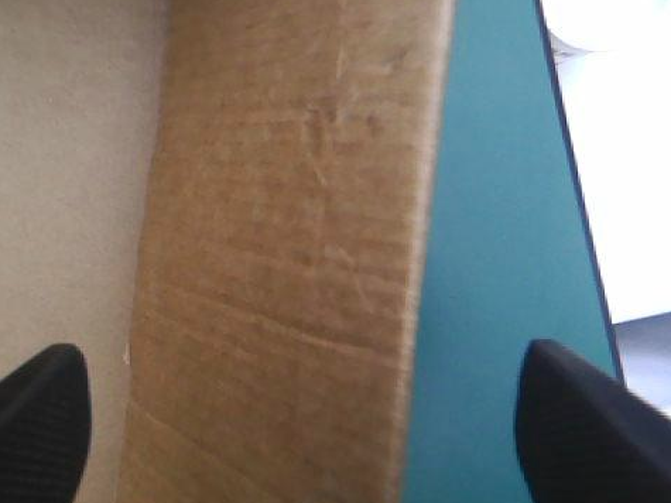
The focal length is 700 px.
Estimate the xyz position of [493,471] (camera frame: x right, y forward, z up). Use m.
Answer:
(0.047, 0.219, -0.066)

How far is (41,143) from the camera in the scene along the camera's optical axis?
22.1cm

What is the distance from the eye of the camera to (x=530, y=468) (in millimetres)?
120

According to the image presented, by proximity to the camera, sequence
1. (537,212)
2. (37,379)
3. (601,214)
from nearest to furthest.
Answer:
(37,379)
(537,212)
(601,214)

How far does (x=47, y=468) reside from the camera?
0.341 feet

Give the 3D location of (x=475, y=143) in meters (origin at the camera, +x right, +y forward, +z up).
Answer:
(0.042, 0.215, 0.033)

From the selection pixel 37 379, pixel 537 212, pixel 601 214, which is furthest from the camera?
pixel 601 214

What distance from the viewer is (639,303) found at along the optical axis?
37.2 centimetres

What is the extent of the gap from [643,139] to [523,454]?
29.0 centimetres

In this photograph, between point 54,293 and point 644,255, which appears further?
point 644,255

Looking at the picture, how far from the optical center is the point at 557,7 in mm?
346

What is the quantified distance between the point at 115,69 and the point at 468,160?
117 millimetres

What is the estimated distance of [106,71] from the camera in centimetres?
22.1

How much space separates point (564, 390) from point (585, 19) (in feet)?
0.960

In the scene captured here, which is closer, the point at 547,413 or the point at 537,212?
the point at 547,413

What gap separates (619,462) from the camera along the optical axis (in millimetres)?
93

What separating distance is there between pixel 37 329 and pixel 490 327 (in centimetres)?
14.3

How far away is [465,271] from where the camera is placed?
0.711ft

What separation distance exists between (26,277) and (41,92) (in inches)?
2.38

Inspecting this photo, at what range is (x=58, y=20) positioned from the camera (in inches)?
8.63

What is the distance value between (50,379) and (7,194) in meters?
0.138

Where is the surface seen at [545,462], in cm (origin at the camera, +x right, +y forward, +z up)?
(3.3, 11.4, -3.3)
